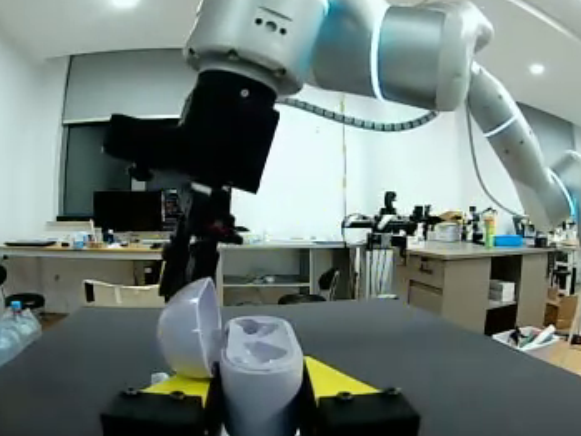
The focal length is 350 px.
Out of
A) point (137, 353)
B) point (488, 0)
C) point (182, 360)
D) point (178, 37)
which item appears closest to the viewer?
point (182, 360)

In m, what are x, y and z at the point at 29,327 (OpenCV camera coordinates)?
(-1.276, 0.536, 1.312)

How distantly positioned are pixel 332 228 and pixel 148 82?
82.56 inches

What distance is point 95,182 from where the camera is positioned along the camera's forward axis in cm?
278.8

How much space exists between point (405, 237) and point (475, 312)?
2.143 feet

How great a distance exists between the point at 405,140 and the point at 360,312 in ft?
9.39

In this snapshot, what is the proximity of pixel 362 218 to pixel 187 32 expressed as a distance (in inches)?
80.75

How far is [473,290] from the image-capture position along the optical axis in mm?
1793

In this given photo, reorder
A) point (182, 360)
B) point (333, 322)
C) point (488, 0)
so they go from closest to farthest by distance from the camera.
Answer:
point (182, 360) → point (333, 322) → point (488, 0)

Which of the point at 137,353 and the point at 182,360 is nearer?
the point at 182,360

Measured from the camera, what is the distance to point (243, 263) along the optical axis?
282.3 centimetres

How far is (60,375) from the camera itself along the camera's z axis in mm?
311

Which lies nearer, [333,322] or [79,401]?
[79,401]

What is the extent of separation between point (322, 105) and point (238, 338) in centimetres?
313.0

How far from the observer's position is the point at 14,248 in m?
1.85

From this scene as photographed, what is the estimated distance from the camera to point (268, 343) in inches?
4.67

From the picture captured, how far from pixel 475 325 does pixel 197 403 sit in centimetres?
212.4

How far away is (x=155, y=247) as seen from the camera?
7.144ft

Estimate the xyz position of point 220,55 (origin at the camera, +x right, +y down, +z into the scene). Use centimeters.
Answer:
(-4.5, -10.8, 21.2)

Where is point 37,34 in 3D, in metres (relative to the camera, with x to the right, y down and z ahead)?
(-1.990, -1.525, 1.988)

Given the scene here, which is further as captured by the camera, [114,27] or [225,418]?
[114,27]

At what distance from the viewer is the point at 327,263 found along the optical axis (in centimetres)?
279.8

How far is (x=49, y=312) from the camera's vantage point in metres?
2.42
